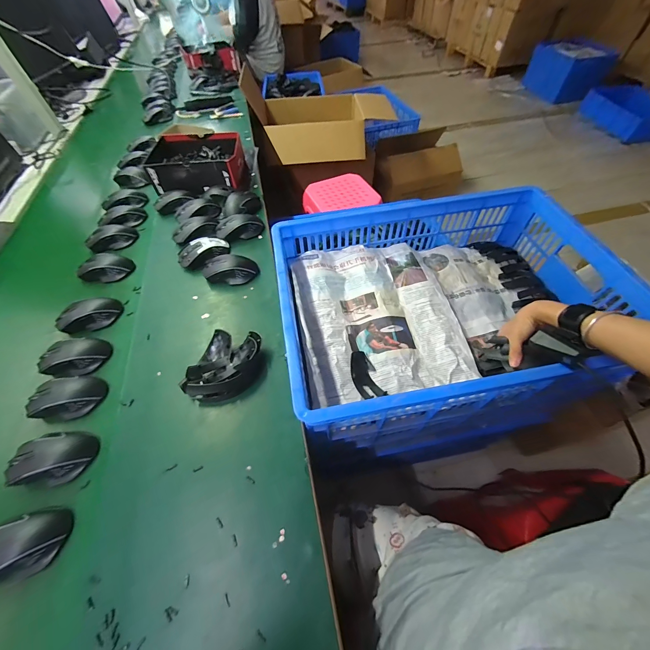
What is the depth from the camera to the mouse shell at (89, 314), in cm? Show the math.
Edge pixels: (55, 321), (124, 310)
Real size across the line of sight ~ 14.4 cm
Size in pixels = sqrt((124 - 55)**2 + (321 - 310)**2) = 70 px
Focal length ~ 290 px
Depth = focal length * real size / size in pixels = 290 * 14.4 / 70 = 59.7 cm
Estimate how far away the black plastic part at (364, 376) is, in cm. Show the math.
Edge pixels: (352, 352), (375, 397)
Real size across the line of sight ~ 10.2 cm
Size in pixels = sqrt((375 - 352)**2 + (397 - 352)**2) = 51 px
Depth = focal length * real size / size in pixels = 290 * 10.2 / 51 = 58.0 cm
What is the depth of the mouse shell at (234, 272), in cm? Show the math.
Edge pixels: (202, 267), (260, 273)
Real size across the line of sight ~ 13.0 cm
Size in pixels = sqrt((260 - 202)**2 + (273 - 267)**2) = 58 px
Depth = focal length * real size / size in pixels = 290 * 13.0 / 58 = 65.0 cm
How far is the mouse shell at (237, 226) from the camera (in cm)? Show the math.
Edge pixels: (215, 232), (264, 225)
Real size across the line of sight ~ 12.6 cm
Size in pixels = sqrt((264 - 215)**2 + (232 - 225)**2) = 49 px
Depth = focal length * real size / size in pixels = 290 * 12.6 / 49 = 74.6 cm
